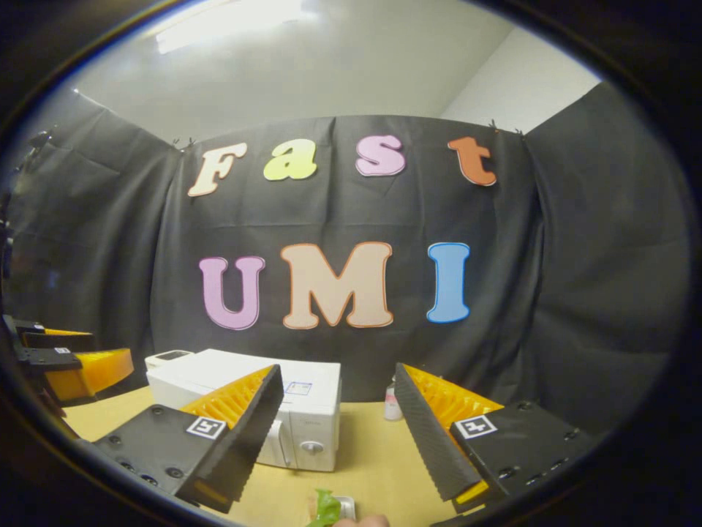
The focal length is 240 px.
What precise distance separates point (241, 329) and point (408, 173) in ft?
3.07

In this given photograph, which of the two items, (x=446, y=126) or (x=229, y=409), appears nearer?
(x=229, y=409)

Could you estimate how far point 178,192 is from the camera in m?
0.86

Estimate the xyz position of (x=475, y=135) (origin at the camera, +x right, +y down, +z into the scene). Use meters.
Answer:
(0.603, -0.696, 0.846)

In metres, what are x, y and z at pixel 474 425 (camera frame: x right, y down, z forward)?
(0.049, 0.070, 0.059)

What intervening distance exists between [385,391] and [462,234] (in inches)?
28.49

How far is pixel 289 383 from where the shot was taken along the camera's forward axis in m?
0.46

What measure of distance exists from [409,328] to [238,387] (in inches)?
29.12

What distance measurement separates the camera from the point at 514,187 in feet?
2.60

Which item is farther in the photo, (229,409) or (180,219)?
(180,219)

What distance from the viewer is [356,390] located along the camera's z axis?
0.74 meters

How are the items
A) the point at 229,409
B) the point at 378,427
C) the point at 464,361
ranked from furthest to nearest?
the point at 464,361 → the point at 378,427 → the point at 229,409

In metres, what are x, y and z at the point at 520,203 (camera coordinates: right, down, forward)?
(0.723, -0.292, 0.776)

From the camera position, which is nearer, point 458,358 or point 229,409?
point 229,409

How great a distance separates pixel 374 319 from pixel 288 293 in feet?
1.03

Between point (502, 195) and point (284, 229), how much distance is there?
2.967 ft

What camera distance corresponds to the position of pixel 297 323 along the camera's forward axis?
2.548ft

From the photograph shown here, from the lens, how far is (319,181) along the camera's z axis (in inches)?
33.35

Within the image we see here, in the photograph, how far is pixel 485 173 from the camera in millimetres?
815

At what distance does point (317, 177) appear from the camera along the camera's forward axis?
0.85 meters

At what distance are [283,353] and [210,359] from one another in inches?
11.45

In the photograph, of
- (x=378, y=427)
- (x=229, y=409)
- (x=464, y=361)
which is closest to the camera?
(x=229, y=409)

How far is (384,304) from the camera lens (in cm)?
77.8
